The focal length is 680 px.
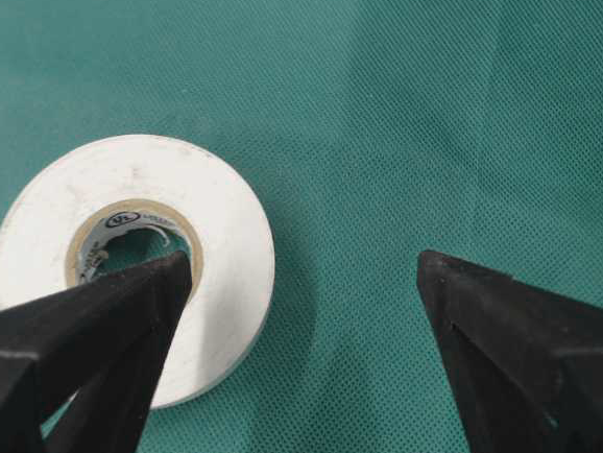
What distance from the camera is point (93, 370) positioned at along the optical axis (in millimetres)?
101

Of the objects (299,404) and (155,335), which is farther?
(299,404)

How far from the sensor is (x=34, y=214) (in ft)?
0.58

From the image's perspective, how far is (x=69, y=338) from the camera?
9.1 cm

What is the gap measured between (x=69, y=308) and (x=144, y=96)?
0.12m

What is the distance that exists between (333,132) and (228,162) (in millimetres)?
34

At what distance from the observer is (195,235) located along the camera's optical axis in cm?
18.2

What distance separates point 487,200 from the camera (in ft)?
0.69

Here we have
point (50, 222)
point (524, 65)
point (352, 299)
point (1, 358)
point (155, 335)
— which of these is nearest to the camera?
point (1, 358)

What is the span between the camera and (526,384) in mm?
94

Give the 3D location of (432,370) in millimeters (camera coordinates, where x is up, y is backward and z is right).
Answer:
(-41, -194, 38)

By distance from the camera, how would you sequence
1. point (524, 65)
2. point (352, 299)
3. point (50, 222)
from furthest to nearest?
point (524, 65) → point (352, 299) → point (50, 222)

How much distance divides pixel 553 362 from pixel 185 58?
16.6 cm

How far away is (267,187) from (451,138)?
60mm

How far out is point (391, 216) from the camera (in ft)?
0.68

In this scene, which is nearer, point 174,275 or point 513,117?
point 174,275

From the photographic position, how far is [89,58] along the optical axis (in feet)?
0.71

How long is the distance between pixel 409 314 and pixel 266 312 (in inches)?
1.79

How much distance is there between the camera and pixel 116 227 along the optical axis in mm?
188

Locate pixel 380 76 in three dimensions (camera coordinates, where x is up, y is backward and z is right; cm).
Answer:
(4.8, -22.0, 2.5)

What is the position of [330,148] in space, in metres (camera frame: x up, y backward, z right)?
(0.024, -0.212, 0.009)

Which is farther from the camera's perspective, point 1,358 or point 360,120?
point 360,120

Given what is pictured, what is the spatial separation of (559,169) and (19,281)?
16.2 centimetres
